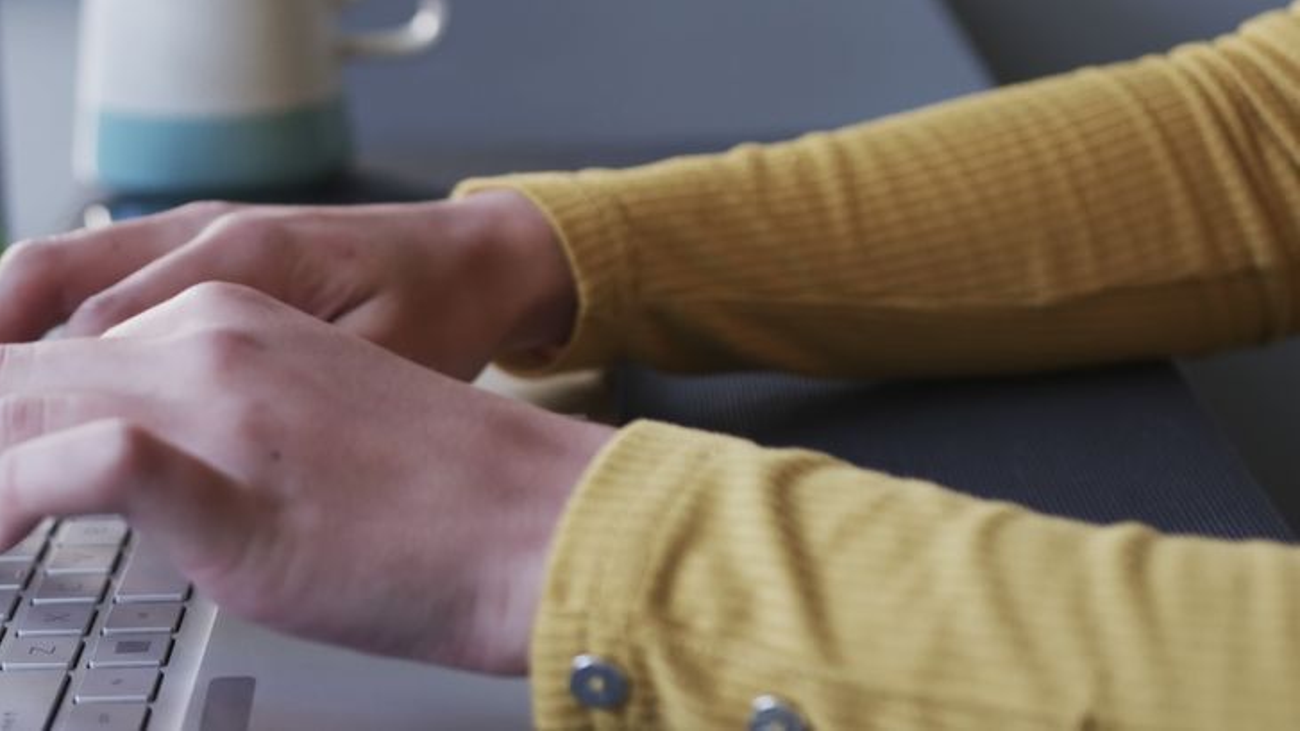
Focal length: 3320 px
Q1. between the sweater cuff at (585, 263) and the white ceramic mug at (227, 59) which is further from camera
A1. the white ceramic mug

